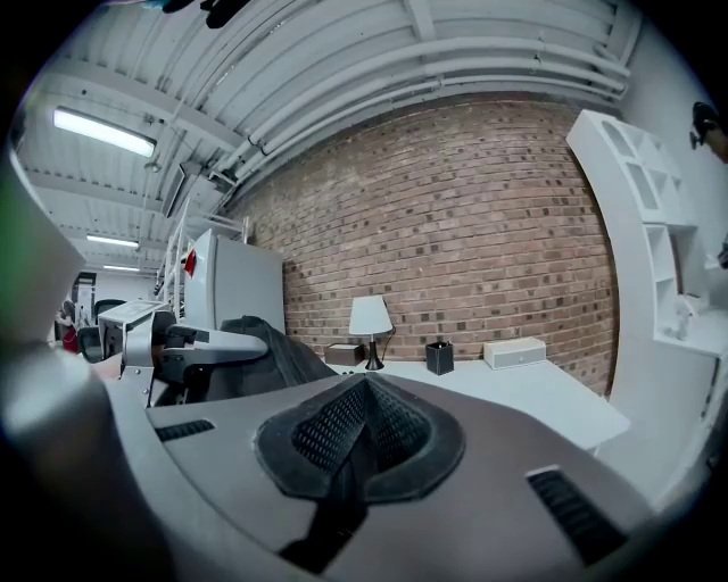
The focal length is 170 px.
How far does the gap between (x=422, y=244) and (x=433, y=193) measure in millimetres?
313

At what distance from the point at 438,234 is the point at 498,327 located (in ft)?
1.86

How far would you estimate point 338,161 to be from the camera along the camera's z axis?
1.14 m

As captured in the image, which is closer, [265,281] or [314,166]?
[265,281]

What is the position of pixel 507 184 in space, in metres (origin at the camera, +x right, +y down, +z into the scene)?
(0.774, -0.574, 0.692)

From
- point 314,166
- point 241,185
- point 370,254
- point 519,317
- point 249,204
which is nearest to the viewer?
point 519,317

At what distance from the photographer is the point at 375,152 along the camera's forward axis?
1.02m

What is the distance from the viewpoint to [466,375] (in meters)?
0.59

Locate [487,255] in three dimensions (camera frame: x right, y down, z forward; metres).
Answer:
(0.605, -0.173, 0.747)

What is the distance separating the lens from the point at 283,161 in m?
1.43

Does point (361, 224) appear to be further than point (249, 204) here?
No

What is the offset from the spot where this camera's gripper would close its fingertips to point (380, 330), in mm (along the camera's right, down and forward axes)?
(72, 130, 656)

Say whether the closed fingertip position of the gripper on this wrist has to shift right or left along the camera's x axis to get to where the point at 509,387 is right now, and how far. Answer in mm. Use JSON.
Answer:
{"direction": "right", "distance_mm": 483}

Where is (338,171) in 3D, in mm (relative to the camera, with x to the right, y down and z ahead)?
(-208, -893, 1134)

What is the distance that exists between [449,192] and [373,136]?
75.5 cm

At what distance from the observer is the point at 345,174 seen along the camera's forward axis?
110.7 cm

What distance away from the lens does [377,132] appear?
3.355 ft

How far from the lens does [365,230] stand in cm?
101.9

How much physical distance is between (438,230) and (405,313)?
0.48 m

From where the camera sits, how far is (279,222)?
4.457 ft

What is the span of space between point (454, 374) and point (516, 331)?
1.322ft

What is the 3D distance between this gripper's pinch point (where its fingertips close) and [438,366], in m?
0.67

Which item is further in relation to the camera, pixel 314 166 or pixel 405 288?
pixel 314 166

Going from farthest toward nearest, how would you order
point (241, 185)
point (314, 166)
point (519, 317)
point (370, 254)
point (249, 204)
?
1. point (241, 185)
2. point (249, 204)
3. point (314, 166)
4. point (370, 254)
5. point (519, 317)

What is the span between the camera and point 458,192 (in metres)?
0.81

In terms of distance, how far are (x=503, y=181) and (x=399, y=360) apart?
1.16 meters

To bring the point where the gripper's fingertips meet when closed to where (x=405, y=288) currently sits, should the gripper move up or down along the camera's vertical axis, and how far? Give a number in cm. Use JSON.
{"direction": "up", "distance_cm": 6.1}
